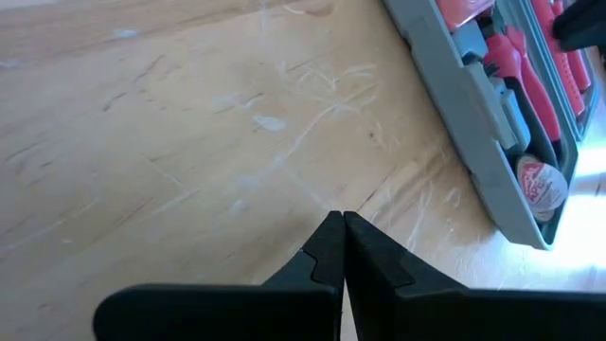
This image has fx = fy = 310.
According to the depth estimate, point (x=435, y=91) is 17 cm from the camera.
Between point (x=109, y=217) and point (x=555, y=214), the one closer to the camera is point (x=109, y=217).
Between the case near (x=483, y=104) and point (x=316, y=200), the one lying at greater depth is the case near (x=483, y=104).
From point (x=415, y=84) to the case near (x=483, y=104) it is 4 cm.
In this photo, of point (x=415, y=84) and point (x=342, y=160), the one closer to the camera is point (x=342, y=160).
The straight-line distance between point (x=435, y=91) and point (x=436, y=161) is 4 cm.
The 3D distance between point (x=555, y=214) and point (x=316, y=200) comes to 17 cm.
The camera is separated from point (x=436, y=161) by 17 cm.
